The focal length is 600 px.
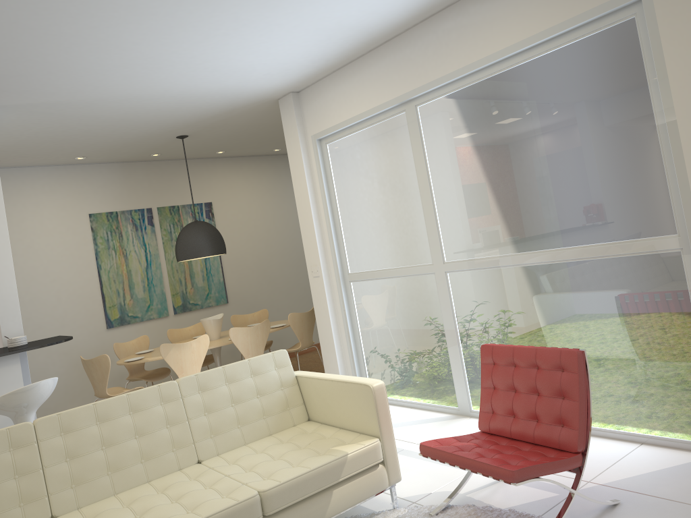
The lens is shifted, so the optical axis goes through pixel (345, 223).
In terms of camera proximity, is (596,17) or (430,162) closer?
(596,17)

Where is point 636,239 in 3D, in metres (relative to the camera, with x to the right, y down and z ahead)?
(1.78, 0.09, 3.65)

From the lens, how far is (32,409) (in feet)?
12.9

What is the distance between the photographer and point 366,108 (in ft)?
17.6

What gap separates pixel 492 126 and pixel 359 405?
222 centimetres

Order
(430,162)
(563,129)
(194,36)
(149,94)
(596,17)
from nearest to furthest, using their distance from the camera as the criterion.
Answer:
(596,17) → (563,129) → (194,36) → (430,162) → (149,94)

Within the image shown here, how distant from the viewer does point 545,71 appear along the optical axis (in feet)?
13.1

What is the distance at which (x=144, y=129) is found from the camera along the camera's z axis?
6.61 meters

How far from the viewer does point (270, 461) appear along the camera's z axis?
3.29 meters

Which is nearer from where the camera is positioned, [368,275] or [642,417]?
[642,417]

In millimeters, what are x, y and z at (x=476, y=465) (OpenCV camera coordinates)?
(635, 1178, 2906)

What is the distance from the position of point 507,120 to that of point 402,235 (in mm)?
1451

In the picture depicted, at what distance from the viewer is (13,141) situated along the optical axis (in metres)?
6.15

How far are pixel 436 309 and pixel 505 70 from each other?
202 centimetres

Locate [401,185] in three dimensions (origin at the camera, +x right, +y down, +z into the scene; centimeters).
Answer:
(49, -33, 521)

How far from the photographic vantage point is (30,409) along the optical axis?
12.9 feet

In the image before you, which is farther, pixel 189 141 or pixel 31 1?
pixel 189 141

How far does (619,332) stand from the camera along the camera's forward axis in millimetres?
3799

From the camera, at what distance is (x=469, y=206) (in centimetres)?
464

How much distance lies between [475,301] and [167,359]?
3.17 m

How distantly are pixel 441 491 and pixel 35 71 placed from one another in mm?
4025

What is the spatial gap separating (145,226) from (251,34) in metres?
4.49

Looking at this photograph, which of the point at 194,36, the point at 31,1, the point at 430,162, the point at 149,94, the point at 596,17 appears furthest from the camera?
the point at 149,94
